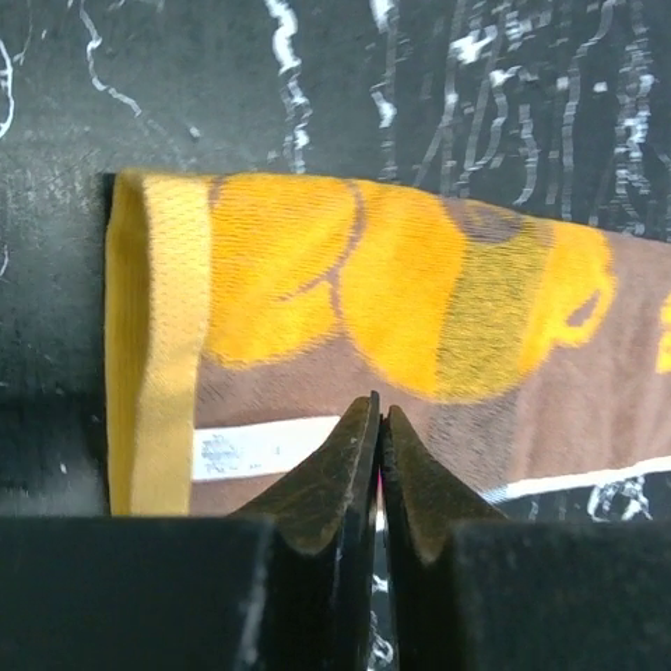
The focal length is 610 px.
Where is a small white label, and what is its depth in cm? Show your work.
Pixel: (250, 450)
Edges: (263, 424), (268, 474)
Size in pixels = √((268 − 263)² + (474 − 424)²) = 50 px
Physical size ≈ 1.6 cm
Distance from the camera = focal length × physical size / size in pixels = 610 × 1.6 / 50 = 19.5 cm
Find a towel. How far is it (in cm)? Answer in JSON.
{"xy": [587, 355], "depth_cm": 28.7}
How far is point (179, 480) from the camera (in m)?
0.169
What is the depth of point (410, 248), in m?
0.208
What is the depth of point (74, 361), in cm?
16.4
